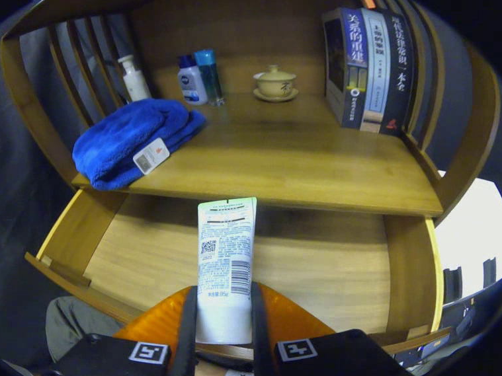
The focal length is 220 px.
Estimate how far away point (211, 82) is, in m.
0.363
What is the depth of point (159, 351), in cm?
6.1
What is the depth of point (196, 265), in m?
0.310
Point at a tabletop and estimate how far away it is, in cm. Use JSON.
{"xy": [297, 162], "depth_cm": 24.5}
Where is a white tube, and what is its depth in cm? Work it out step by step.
Position in the image: (225, 267)
Edge pixels: (197, 270), (251, 271)
Apparent size = √((251 - 197)² + (271 - 270)²) = 54 px
Real size ≈ 3.6 cm
Depth = focal length · real size / apparent size = 220 · 3.6 / 54 = 14.7 cm
